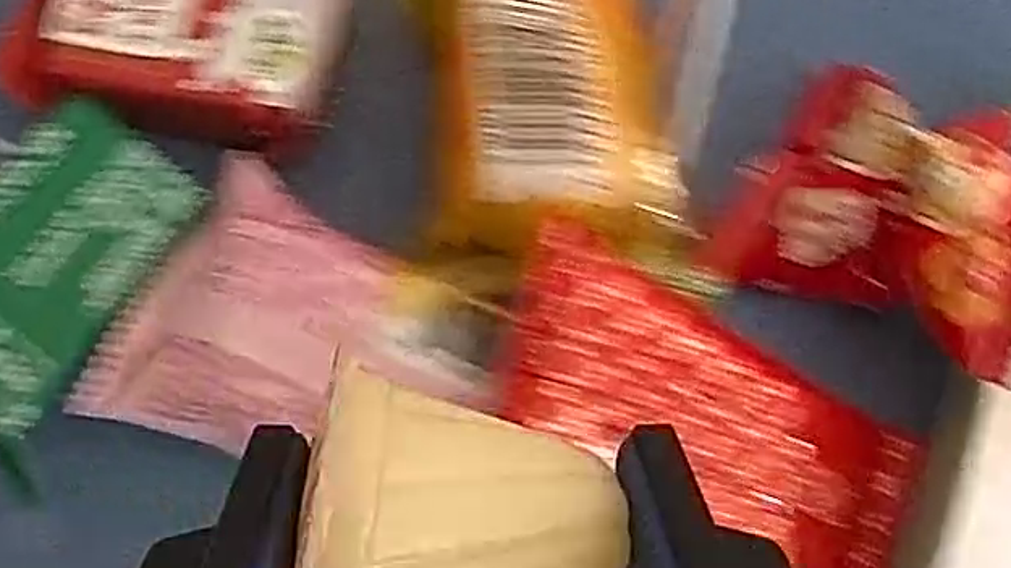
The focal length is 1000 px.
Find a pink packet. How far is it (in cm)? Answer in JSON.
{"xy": [264, 296], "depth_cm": 18.7}
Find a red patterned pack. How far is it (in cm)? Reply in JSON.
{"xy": [193, 41], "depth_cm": 21.6}
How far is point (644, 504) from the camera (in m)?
0.100
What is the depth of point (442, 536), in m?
0.098
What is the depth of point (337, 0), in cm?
22.5
